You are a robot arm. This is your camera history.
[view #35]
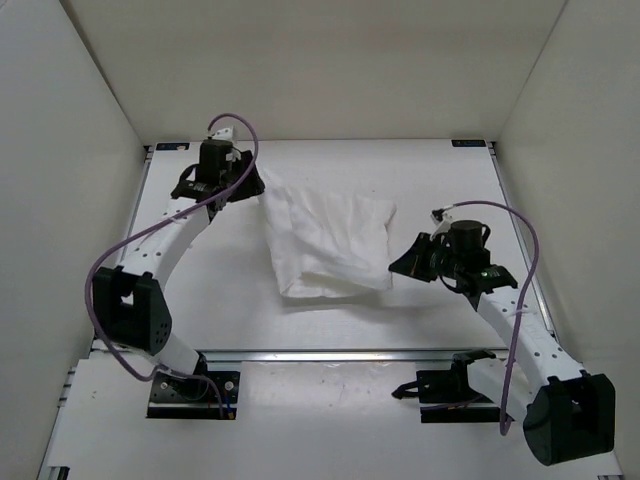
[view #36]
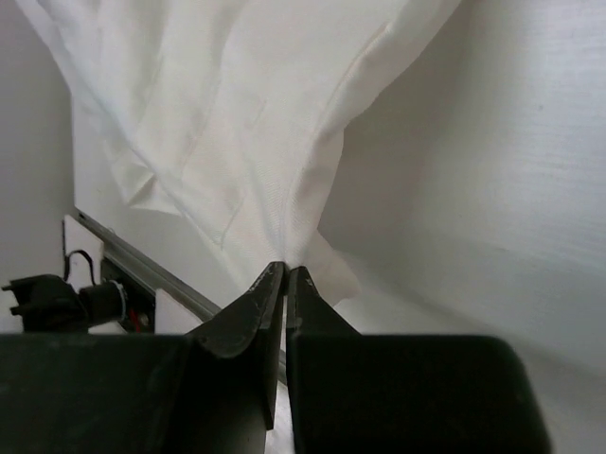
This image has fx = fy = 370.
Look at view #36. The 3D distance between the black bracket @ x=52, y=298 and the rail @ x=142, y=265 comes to 11.9cm.
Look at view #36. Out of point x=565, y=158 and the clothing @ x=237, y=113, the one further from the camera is the clothing @ x=237, y=113.
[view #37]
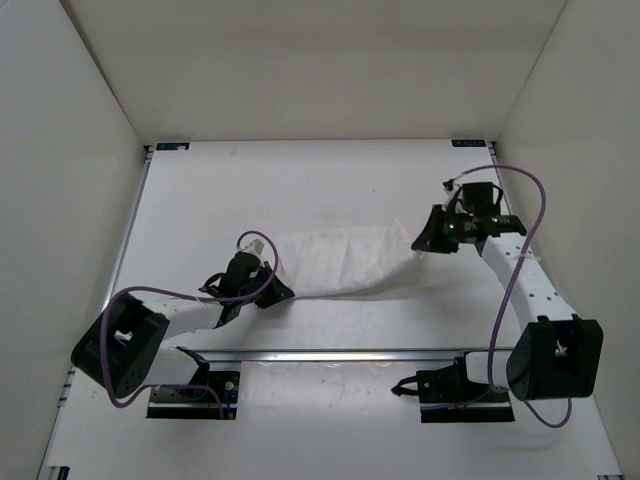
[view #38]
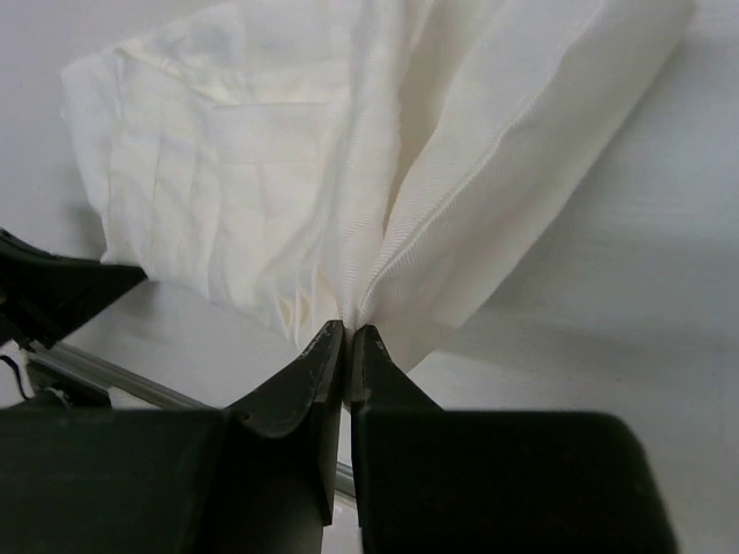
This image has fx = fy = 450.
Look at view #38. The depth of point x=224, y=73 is 31.3cm.
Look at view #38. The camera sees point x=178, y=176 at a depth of 36.3cm.
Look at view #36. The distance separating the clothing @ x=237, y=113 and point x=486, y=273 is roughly 20.9cm.
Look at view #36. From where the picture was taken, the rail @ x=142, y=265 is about 54.4cm away.
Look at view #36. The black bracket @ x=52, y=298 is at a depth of 49.0cm.
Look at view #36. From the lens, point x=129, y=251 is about 57.2cm away.
